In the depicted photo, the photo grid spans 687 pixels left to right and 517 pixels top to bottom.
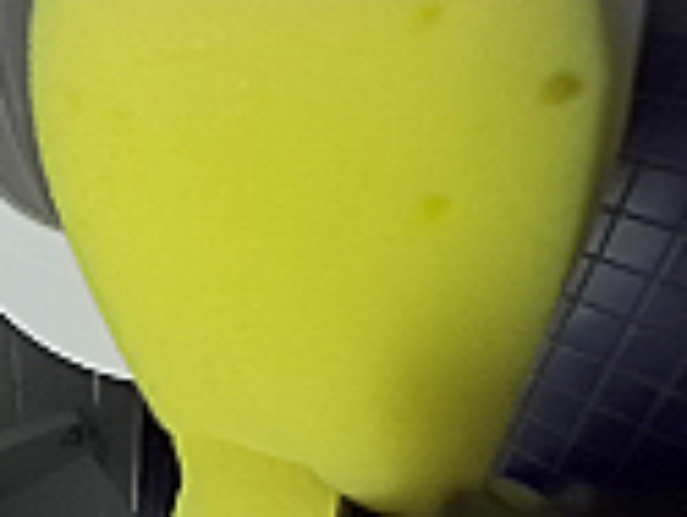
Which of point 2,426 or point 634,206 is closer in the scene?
point 634,206

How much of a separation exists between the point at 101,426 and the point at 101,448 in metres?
0.067

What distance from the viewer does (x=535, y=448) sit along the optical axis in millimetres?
601

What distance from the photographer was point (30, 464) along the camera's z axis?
88.5 cm

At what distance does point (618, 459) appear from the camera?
553 mm

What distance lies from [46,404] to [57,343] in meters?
0.765

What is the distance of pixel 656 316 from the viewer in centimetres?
49.8

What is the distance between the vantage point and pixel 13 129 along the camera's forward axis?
1.200ft

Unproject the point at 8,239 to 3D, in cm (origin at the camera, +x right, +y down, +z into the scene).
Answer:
(-22.6, -1.3, 30.8)

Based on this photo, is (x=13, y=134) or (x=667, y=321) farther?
(x=667, y=321)

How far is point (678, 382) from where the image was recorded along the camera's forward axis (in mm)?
503

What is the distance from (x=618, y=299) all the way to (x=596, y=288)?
2.2 centimetres

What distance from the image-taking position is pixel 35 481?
91.4 cm

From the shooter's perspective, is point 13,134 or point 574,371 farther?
point 574,371

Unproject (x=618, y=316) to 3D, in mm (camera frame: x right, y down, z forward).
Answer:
(284, 60, 516)

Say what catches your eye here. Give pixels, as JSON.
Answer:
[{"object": "sponge", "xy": [316, 233]}]

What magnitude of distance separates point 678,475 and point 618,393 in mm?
102

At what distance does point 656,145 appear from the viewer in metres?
0.463
